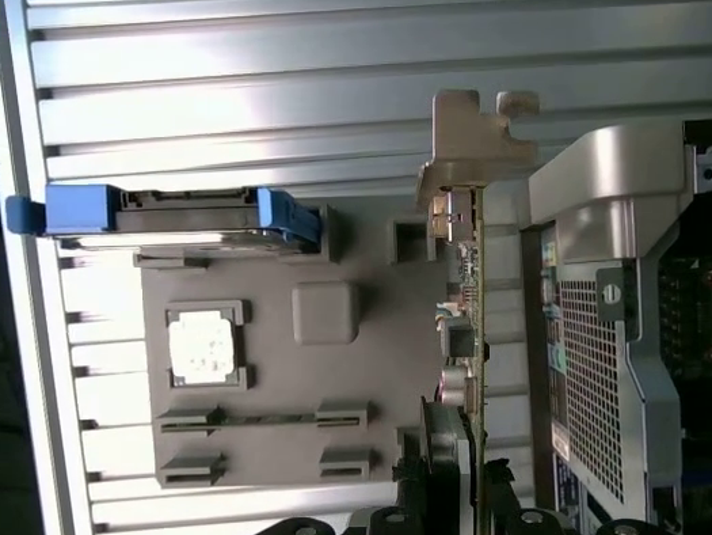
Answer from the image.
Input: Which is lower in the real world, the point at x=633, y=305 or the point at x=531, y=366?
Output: The point at x=531, y=366
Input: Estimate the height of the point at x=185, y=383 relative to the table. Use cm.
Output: 1.9 centimeters
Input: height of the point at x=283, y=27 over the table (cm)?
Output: 0.0 centimeters
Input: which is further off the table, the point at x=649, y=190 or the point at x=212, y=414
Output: The point at x=649, y=190
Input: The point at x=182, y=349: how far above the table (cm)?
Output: 2.2 centimeters
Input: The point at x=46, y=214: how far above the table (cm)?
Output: 16.1 centimeters
